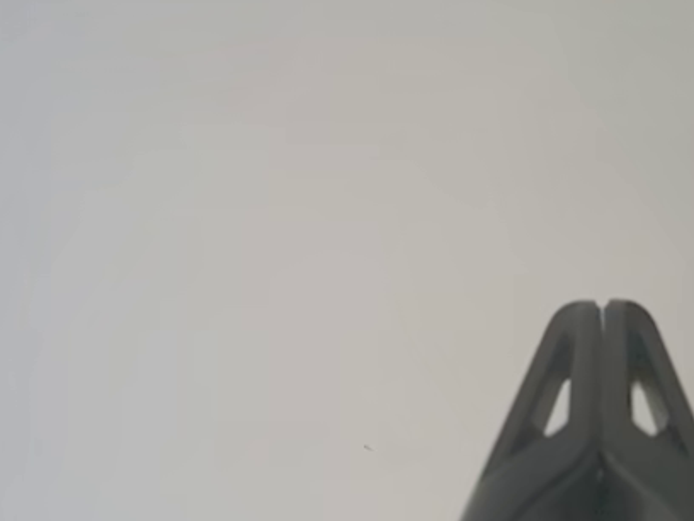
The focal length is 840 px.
Camera-wise, the surface at [276, 477] or the surface at [385, 77], which is closer?
=> Between the surface at [276, 477] and the surface at [385, 77], the one closer to the camera is the surface at [385, 77].
Please compute the straight-line distance between the surface at [385, 77] and the surface at [2, 242]. [metres]
=> In the real scene, the surface at [385, 77] and the surface at [2, 242] are separated by 0.292 metres, point to point.
Is the surface at [626, 29] further away from the camera than the surface at [284, 389]?
=> No.
How far away does the surface at [244, 423] sit from the point where this was shot? [metres]
=> The distance between the camera and the surface at [244, 423] comes out to 0.720 metres.
Taking the surface at [509, 46] as the closer one, how much farther is the surface at [2, 242]? [metres]
=> Compared with the surface at [509, 46], the surface at [2, 242] is farther from the lens by 0.137 metres.
Measure how far the surface at [626, 29] and the surface at [284, 389] are from each other. [metres]
=> The real-world distance between the surface at [626, 29] and the surface at [284, 389] is approximately 0.377 metres.
